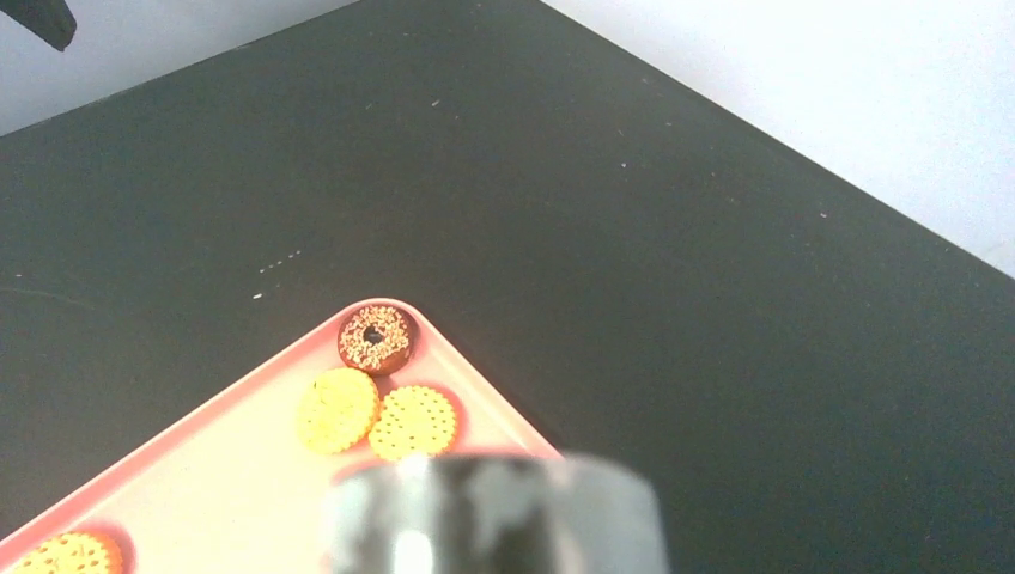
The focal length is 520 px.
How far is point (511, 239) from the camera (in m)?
0.369
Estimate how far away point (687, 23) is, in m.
0.475
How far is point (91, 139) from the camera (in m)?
0.422
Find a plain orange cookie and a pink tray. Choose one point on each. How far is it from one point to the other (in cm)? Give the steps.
Plain orange cookie: pixel (417, 423), depth ≈ 27.7 cm
Pink tray: pixel (206, 505), depth ≈ 26.1 cm
Offset across the image ≈ 11.2 cm
Depth offset = 27.7 - 26.1 = 1.6 cm
Straight-line distance = sqrt(offset across the image^2 + depth offset^2) = sqrt(11.2^2 + 1.6^2) = 11.3 cm
